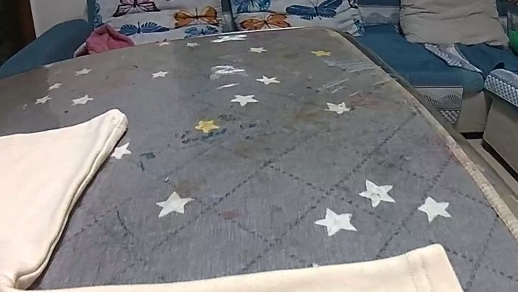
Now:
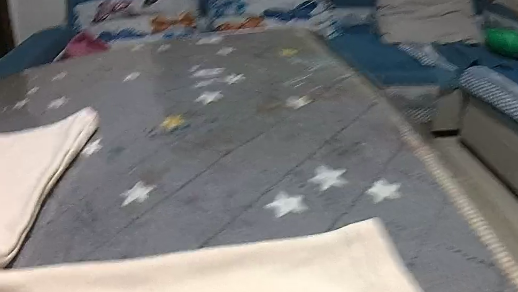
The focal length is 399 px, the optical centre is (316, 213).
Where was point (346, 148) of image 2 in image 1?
[391, 162]
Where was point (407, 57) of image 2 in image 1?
[432, 57]
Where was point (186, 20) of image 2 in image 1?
[209, 16]
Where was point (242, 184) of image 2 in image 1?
[286, 198]
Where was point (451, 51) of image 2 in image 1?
[477, 53]
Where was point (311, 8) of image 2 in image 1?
[335, 6]
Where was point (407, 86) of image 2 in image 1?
[433, 87]
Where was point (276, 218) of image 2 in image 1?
[326, 237]
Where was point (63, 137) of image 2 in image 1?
[90, 141]
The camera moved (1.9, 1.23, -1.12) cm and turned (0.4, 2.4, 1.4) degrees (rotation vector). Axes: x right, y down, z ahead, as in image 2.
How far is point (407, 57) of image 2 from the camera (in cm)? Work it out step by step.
Match in image 1: (432, 57)
Lens distortion: too large to triangulate
Depth ≈ 160.9 cm
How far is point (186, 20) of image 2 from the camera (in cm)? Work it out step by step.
Match in image 1: (209, 16)
Lens distortion: too large to triangulate
Depth ≈ 160.0 cm
